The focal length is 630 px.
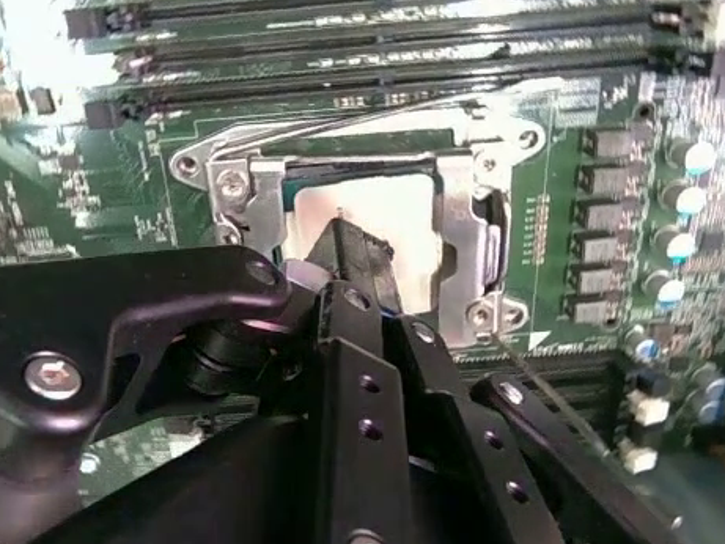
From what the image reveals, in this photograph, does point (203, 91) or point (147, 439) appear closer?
point (203, 91)

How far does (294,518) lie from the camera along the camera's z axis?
72mm

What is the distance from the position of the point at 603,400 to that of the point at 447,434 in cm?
13.3

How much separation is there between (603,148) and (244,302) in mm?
116

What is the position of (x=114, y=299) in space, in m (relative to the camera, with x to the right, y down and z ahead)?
(-0.036, 0.004, 0.086)

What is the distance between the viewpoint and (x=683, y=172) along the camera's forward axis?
7.38 inches

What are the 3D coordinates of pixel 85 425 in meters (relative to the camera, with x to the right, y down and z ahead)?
(-0.031, 0.017, 0.067)

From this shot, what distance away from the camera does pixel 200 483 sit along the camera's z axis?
0.071 meters

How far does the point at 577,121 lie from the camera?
0.585 ft

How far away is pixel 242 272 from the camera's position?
112 millimetres

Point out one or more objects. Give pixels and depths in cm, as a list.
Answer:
- cpu (403,209): 17.4 cm

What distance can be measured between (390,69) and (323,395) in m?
0.103

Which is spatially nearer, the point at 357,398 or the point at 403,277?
the point at 357,398

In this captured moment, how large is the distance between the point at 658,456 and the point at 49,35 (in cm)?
24.2

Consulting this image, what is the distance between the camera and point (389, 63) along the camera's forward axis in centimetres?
16.5

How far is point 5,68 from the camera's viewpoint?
155mm

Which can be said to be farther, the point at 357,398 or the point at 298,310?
the point at 298,310

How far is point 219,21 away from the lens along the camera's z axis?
0.154 metres
